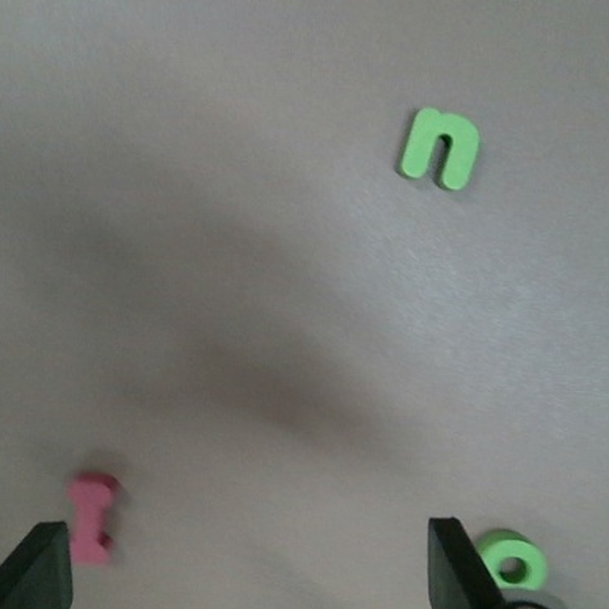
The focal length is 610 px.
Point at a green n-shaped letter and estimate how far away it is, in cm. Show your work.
Position in the image: (435, 126)
Opposite edges: (409, 138), (475, 159)
Size in pixels = sqrt((475 - 409)^2 + (159 - 138)^2) = 69 px
Actual size: about 2.4 cm
Depth = focal length * actual size / size in pixels = 610 * 2.4 / 69 = 21.2 cm
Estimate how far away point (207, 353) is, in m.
0.222
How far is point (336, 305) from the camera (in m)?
0.219
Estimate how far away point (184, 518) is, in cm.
22.9
